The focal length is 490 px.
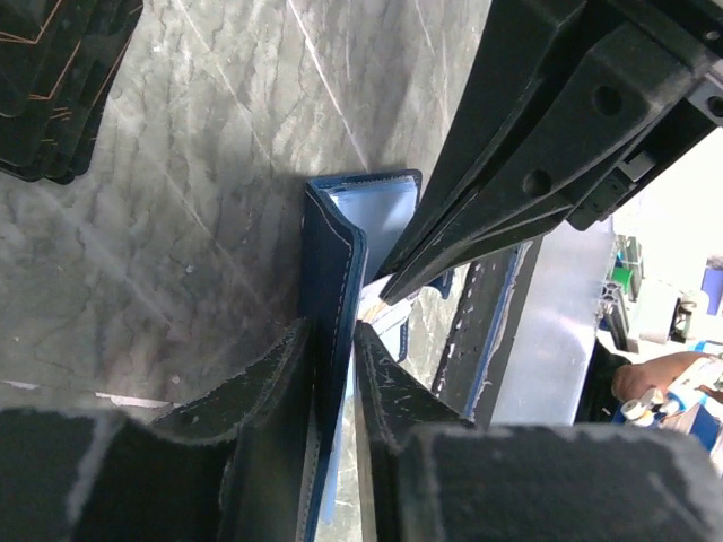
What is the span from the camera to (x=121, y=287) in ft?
0.447

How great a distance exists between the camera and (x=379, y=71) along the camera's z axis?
0.700 feet

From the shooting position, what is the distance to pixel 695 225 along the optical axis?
6.750ft

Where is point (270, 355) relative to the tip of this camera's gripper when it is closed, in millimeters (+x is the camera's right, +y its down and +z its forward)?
(-12, 1, -39)

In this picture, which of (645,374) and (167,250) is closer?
(167,250)

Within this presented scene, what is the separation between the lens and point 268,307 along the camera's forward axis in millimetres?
185

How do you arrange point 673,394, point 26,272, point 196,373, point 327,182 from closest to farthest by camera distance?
point 26,272, point 196,373, point 327,182, point 673,394

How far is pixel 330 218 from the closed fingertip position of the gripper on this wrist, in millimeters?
37

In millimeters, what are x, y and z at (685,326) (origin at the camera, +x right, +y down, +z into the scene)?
(645, 111, 974)

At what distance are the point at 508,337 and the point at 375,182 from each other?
0.815ft

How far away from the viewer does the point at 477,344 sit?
36.7 cm

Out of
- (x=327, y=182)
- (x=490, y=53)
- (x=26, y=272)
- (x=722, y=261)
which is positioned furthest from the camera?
(x=722, y=261)

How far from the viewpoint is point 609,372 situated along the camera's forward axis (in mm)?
1068

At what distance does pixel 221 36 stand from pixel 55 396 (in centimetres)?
11.4

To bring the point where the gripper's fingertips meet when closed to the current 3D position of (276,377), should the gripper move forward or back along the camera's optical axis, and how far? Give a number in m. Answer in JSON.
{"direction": "back", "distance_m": 0.053}

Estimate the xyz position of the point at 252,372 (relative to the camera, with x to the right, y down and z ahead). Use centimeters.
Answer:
(-2.2, 2.1, 9.9)

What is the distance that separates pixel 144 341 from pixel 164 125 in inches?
2.51

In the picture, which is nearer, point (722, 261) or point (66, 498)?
point (66, 498)

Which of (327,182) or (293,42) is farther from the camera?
(327,182)

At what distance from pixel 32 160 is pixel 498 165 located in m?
0.128

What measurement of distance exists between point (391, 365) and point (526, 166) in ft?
0.258

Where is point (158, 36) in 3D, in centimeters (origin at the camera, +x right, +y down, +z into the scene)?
(-5.6, -6.4, 13.2)

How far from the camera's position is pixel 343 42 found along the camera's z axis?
0.192m

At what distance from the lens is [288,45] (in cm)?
17.0

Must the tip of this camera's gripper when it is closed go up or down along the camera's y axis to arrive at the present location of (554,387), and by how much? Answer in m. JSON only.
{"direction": "down", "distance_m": 0.126}

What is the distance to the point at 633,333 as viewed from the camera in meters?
1.000

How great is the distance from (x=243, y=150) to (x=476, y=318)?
0.790 feet
